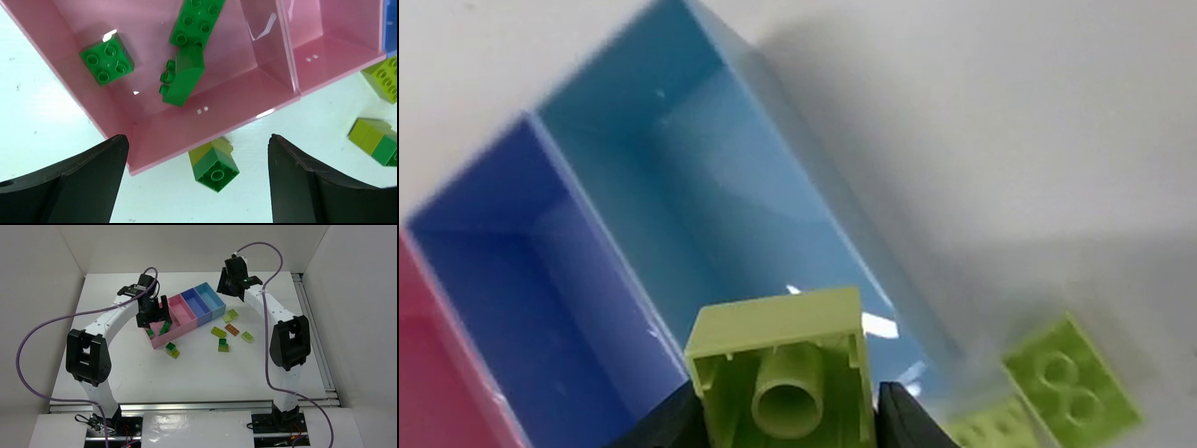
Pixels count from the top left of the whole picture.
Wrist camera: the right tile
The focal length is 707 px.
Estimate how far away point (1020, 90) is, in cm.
27.8
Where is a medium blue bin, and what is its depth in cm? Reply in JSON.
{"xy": [539, 275], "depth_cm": 33.6}
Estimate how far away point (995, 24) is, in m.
0.280
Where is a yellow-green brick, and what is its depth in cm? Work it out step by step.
Position in the image: (782, 379)
Edge pixels: (702, 399), (869, 379)
Span in the image = √((869 − 702)² + (399 − 379)²) = 168 px
Real span ≈ 3.1 cm
Depth = focal length × real span ÷ span in the image = 707 × 3.1 ÷ 168 = 13.0 cm
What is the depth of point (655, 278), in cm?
26.7
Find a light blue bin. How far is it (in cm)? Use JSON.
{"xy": [718, 185], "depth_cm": 31.4}
